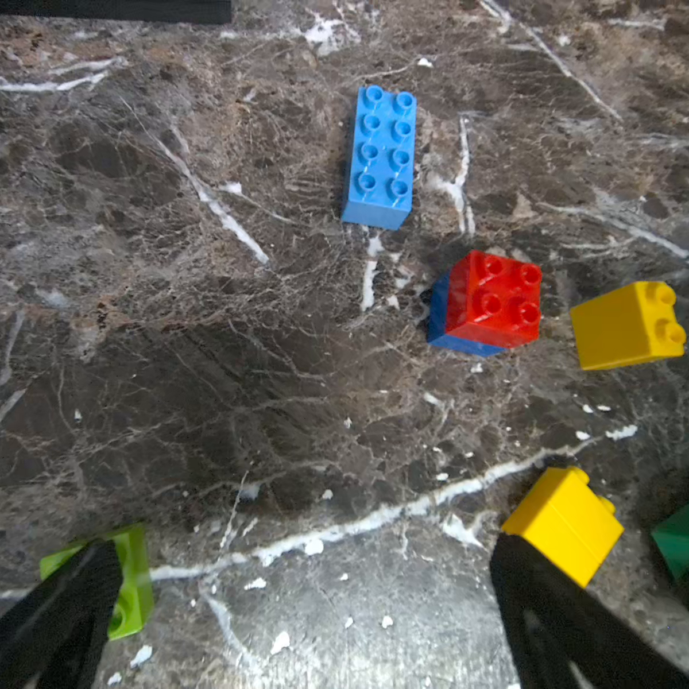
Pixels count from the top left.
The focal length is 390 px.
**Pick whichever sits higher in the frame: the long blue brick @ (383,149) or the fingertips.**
In the frame, the long blue brick @ (383,149) appears higher than the fingertips.

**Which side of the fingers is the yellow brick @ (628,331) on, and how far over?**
Roughly 15.0 centimetres to the right.

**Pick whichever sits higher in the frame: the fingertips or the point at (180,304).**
In the frame, the point at (180,304) appears higher than the fingertips.

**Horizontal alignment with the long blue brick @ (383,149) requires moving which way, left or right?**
Right, no doubt.

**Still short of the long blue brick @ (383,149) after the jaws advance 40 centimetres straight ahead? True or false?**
False

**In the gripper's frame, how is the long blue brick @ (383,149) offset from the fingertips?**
You'd move 4.3 centimetres to the right, 7.8 centimetres up and 15.1 centimetres forward.

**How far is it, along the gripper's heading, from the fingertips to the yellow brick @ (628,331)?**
About 9.5 centimetres.

